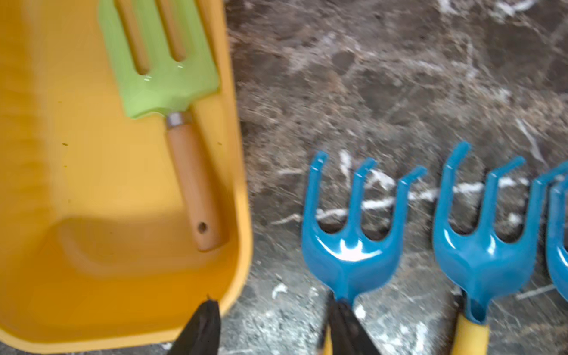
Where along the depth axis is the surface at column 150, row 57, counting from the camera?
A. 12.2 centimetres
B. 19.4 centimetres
B
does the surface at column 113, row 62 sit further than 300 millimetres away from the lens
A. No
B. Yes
A
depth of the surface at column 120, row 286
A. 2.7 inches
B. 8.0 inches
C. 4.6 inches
B
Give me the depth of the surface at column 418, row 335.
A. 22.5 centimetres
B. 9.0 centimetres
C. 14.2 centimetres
A
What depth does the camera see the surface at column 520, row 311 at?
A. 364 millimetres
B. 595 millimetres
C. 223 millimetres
C
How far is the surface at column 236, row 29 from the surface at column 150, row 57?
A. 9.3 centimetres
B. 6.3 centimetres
B
